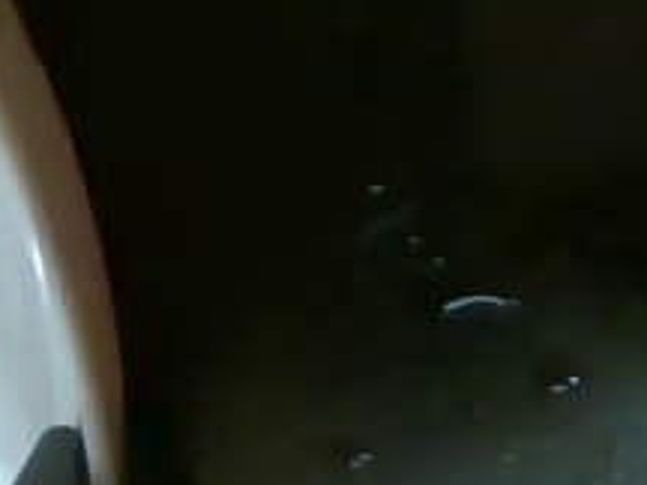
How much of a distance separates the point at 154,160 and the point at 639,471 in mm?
47

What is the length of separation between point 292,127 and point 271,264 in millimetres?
13

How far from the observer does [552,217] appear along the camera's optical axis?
0.266 ft

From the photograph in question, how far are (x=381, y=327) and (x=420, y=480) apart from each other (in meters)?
0.016

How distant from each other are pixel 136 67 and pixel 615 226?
1.56 inches

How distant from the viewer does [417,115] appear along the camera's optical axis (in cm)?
7.9

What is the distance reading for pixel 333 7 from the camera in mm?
77

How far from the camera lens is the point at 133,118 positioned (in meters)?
0.084

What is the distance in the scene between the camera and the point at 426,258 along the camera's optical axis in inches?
3.34

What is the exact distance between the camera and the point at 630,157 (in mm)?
78

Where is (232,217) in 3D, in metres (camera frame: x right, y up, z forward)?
(-0.008, 0.002, 0.086)

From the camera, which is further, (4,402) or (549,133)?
(4,402)

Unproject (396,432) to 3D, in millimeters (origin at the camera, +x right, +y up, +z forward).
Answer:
(6, -17, 93)

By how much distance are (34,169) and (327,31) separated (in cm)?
3.0

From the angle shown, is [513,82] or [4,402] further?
[4,402]

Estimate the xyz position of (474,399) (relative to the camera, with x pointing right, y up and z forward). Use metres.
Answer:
(0.012, -0.013, 0.090)

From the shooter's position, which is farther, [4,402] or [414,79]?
[4,402]

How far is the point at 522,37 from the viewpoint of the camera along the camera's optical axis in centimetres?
7.5

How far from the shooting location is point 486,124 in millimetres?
79

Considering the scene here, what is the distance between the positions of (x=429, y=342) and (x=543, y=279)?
0.036 feet

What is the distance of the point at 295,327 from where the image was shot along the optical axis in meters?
0.090
